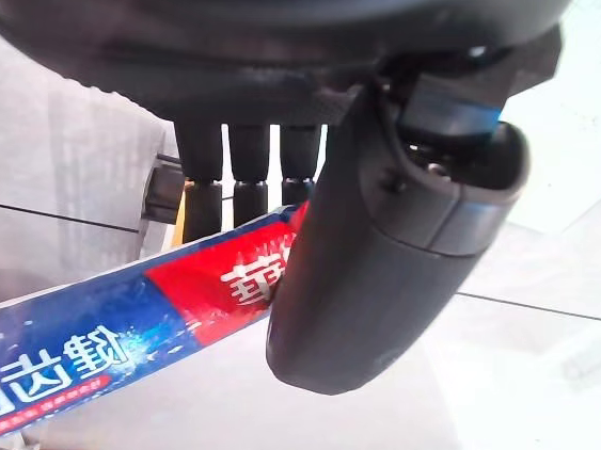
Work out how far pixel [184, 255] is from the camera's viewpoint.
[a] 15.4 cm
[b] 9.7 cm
[b] 9.7 cm
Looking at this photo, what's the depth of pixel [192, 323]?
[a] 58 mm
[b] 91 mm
[b] 91 mm
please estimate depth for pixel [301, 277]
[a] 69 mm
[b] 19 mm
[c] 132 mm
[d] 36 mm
[a] 69 mm
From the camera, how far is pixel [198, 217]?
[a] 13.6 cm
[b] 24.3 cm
[a] 13.6 cm
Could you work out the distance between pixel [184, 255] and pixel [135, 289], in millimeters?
17 mm.
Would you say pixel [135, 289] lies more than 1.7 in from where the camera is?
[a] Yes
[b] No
[a] Yes
